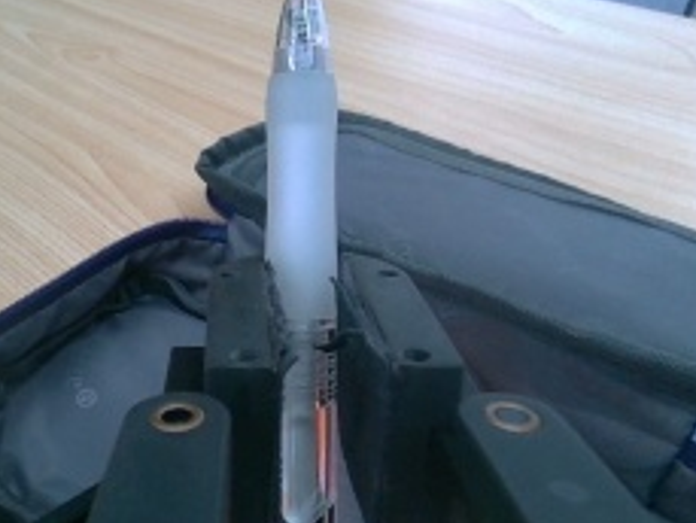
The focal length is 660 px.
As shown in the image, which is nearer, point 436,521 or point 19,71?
point 436,521

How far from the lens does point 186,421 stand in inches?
2.73

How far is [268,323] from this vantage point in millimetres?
83

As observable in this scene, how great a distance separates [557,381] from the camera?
0.620 feet

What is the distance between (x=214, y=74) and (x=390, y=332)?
12.04 inches

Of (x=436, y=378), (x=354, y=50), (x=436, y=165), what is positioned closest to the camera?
(x=436, y=378)

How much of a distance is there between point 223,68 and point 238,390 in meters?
0.317

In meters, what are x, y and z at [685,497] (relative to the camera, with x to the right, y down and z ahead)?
(0.082, 0.058, 0.176)

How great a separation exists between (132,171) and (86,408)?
0.444ft

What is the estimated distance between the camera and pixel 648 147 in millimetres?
311

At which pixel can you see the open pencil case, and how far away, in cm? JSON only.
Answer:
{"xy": [578, 241], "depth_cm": 22.8}

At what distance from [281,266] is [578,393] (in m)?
0.116

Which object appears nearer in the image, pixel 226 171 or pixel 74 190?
pixel 226 171

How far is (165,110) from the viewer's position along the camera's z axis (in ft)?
1.091

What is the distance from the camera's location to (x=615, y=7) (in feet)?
1.310

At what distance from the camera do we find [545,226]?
236mm

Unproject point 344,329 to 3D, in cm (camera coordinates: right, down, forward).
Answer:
(-0.1, 0.9, 9.2)

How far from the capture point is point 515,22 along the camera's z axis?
1.275 ft
